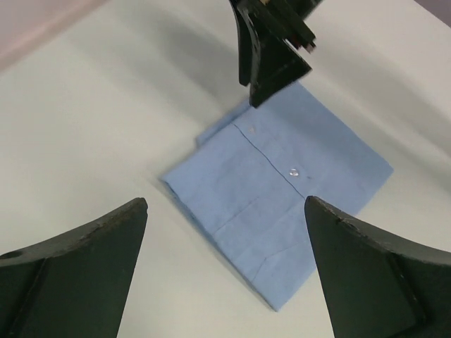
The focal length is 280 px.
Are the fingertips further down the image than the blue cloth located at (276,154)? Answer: Yes.
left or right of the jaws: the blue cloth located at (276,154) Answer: Right.
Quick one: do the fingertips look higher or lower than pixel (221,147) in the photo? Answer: Lower.
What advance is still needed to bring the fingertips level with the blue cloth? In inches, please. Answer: Approximately 7.0 inches.
